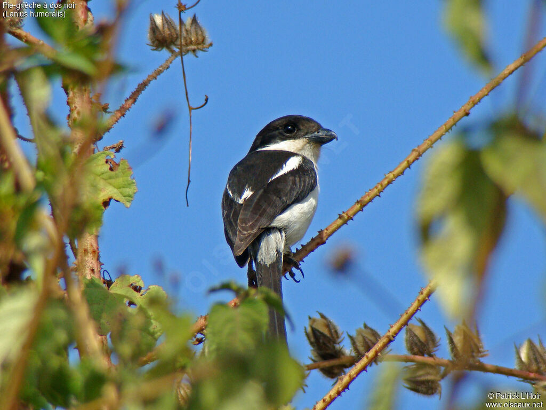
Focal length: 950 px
<question>Give me the longest visible dimension of the dried seed pod at (325, 344).
[A] 7.8 cm
[B] 16.3 cm
[C] 3.7 cm</question>
<answer>[C]</answer>
<question>What distance is the dried seed pod at (325, 344) from the camera at?
[A] 52.3 cm
[B] 165.9 cm
[C] 93.2 cm</question>
<answer>[A]</answer>
